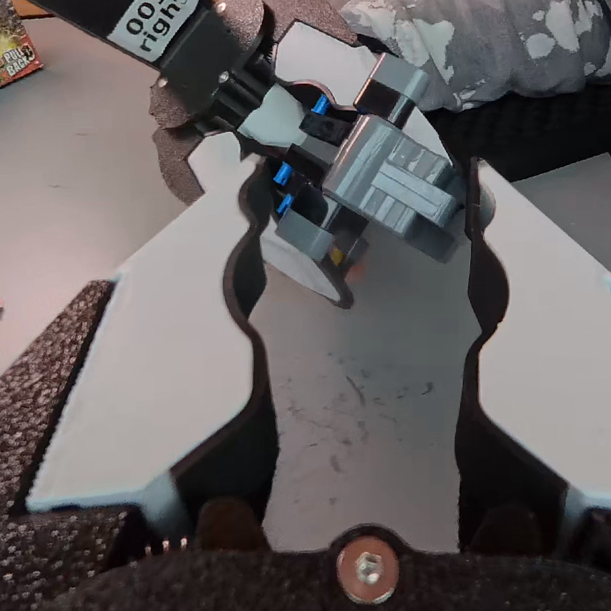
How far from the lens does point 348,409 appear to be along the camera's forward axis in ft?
0.795

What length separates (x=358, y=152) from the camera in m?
0.131

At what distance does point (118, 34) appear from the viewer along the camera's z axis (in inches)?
9.08

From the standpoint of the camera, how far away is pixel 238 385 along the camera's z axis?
3.11 inches

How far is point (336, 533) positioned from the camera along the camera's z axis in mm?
210

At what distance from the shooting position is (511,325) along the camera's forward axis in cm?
8.3

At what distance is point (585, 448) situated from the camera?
67 millimetres

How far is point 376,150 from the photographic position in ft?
0.428

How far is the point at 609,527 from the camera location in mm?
60
